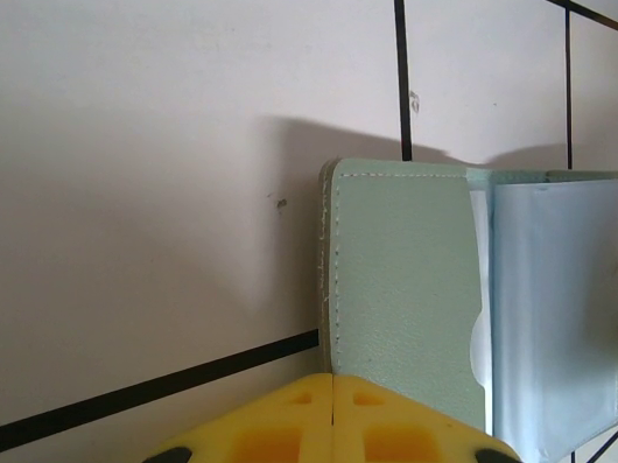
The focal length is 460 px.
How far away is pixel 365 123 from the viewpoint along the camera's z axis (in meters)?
0.11

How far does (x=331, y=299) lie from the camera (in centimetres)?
9.3

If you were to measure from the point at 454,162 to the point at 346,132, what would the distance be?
1.70 inches

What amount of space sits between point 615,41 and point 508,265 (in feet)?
0.48

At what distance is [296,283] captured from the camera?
0.10 m

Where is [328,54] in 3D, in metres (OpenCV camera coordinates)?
(0.004, -0.041, 0.106)

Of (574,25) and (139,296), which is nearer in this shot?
(139,296)

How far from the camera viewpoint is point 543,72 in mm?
167

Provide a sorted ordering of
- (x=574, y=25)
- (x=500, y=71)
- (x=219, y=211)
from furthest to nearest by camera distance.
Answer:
(x=574, y=25) > (x=500, y=71) > (x=219, y=211)

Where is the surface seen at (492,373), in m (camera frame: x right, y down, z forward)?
(0.056, 0.043, 0.138)

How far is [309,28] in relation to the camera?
0.10 m

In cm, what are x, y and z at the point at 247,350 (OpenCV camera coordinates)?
(-1.3, 2.5, 9.6)

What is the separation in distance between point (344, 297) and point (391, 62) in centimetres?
6.3

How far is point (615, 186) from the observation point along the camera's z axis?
0.16 m

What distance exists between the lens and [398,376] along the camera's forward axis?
0.11 meters

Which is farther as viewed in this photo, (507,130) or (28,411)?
(507,130)

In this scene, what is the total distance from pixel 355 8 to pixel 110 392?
0.10 m

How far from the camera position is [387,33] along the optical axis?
117mm

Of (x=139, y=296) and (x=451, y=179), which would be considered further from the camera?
(x=451, y=179)

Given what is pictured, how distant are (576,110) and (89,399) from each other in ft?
0.65

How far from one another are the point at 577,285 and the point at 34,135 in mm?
159

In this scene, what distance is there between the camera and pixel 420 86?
0.412 ft

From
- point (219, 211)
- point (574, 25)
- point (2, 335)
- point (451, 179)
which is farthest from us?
point (574, 25)
